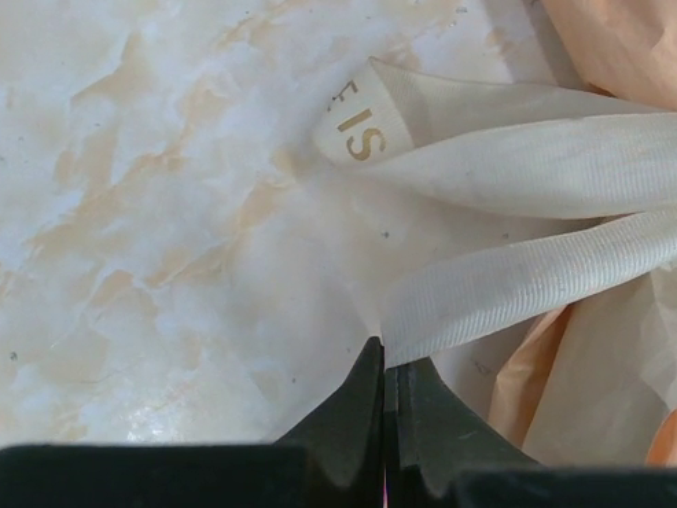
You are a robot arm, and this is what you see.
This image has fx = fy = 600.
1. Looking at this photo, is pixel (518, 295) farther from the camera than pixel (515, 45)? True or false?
false
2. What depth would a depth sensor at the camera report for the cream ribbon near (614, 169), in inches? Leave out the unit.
4.9
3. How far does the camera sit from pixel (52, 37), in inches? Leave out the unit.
7.3
